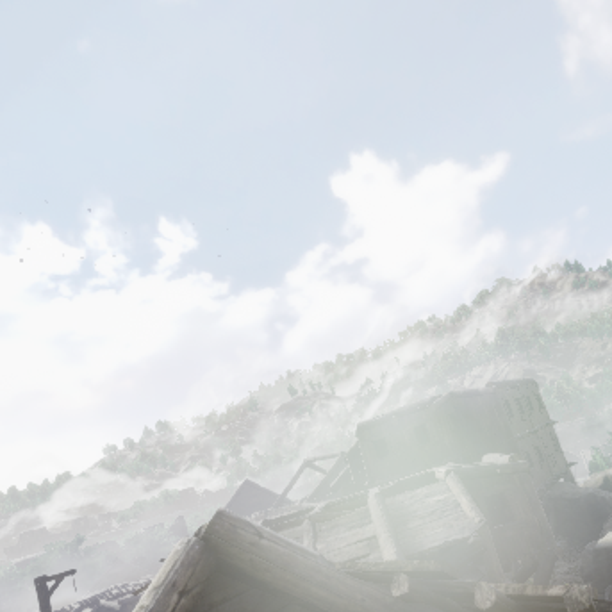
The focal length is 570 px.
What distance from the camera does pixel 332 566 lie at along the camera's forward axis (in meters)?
5.60

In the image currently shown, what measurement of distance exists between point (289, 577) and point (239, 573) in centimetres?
74

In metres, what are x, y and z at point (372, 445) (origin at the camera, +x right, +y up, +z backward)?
(3.46, -7.14, -27.85)

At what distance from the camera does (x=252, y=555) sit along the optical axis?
5.35m

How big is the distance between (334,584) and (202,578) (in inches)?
48.0

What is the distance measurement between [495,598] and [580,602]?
780mm

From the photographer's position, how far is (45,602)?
75.3 ft

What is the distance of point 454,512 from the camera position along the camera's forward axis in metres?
14.9

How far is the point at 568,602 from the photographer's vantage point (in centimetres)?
416

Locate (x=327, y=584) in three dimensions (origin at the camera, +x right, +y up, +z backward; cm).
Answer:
(23, -269, -524)

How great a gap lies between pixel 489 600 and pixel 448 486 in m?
12.2

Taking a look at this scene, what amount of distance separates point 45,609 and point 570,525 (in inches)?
933

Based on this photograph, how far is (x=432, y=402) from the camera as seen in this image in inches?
1033

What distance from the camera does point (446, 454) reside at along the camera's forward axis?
25.4 m

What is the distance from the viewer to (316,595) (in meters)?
5.24

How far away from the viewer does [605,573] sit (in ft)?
56.7

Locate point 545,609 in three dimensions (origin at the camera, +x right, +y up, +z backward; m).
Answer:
(2.39, -3.05, -5.11)

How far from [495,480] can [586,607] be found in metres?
13.4
